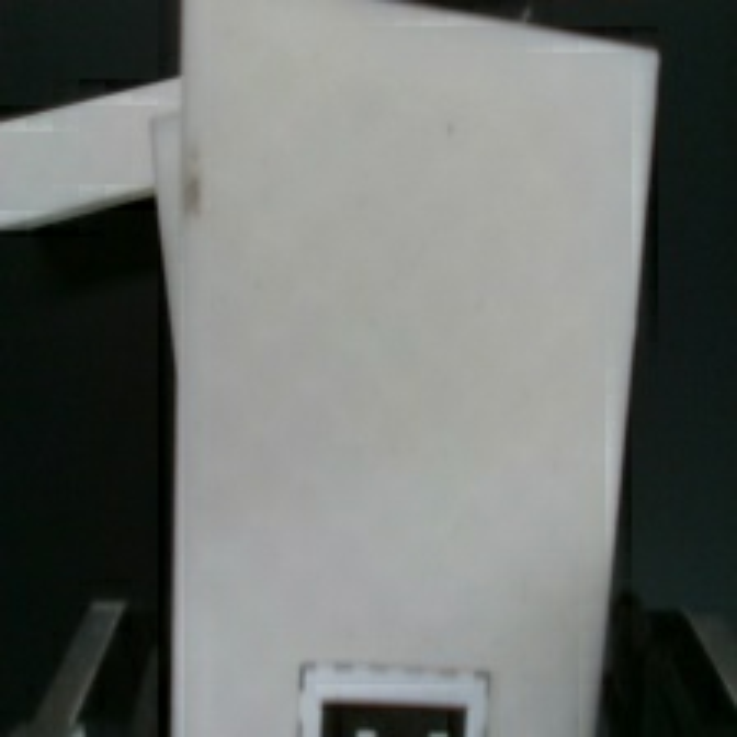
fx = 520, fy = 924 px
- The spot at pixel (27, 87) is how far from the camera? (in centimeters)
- 21.0 centimeters.
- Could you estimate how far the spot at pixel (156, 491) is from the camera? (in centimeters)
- 22.9 centimeters.
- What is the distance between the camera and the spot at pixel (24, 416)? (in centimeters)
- 22.2 centimeters.
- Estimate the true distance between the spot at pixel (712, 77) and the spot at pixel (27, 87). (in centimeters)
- 29.2 centimeters.
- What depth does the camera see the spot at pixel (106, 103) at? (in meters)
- 0.186 meters.
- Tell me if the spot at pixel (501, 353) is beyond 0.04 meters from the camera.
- Yep.
